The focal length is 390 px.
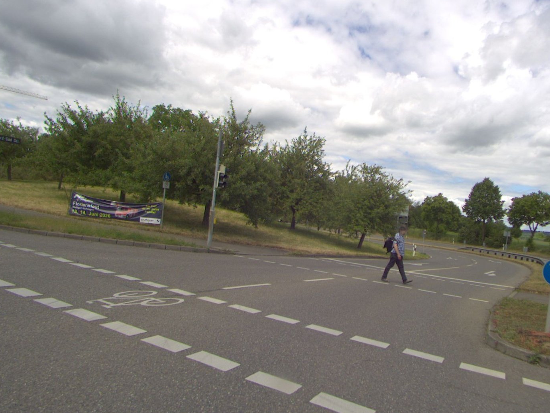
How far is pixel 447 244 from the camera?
7026 centimetres

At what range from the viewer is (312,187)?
3007 centimetres

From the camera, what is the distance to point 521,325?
6.36m

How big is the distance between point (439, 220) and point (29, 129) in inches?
2652

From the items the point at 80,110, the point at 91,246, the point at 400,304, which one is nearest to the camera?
the point at 400,304

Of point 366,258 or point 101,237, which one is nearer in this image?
point 101,237

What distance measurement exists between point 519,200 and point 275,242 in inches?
2007

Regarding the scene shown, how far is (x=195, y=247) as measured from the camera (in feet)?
47.6

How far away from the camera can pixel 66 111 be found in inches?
1004

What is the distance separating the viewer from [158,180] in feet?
67.0

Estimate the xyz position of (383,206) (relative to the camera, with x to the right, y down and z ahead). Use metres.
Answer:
(7.11, -0.04, 25.11)

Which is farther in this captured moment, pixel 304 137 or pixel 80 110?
pixel 304 137

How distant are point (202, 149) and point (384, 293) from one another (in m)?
12.6

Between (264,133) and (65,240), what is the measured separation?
40.3 ft

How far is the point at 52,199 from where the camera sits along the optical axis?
82.1 ft

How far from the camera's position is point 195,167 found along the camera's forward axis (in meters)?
18.6

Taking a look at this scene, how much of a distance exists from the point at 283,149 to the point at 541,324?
29.1 metres

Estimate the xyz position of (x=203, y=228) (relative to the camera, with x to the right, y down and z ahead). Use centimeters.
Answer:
(-380, 118, 2185)

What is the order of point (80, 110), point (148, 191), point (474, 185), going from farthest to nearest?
point (474, 185) → point (80, 110) → point (148, 191)

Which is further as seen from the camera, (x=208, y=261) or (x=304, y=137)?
(x=304, y=137)

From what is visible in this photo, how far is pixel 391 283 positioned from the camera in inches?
460

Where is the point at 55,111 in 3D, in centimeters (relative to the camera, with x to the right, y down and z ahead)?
(-1235, -519, 2406)

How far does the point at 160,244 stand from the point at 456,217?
72.0 metres
